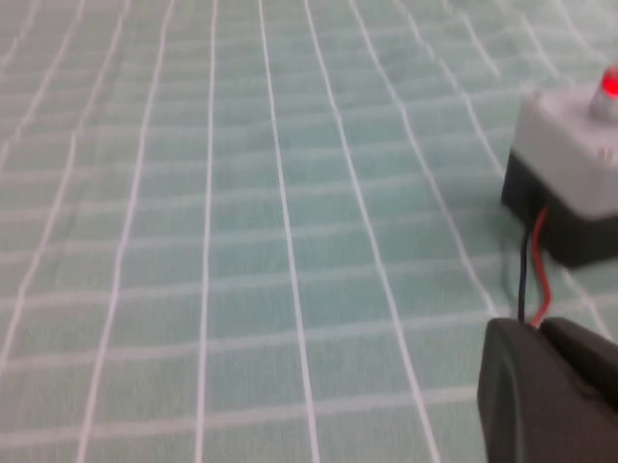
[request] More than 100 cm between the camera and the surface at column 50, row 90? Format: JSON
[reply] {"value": false}
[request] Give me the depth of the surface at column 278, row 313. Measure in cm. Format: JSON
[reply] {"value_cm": 30.1}
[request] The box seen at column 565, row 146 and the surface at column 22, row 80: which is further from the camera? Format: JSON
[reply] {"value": "surface at column 22, row 80"}
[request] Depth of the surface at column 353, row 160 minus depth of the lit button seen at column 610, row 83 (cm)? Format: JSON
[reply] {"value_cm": 11.3}
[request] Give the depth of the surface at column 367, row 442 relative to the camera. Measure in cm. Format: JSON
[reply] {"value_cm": 24.6}
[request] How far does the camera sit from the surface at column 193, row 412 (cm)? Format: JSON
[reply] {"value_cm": 26.0}
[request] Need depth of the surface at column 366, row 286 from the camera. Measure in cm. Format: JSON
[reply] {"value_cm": 31.1}
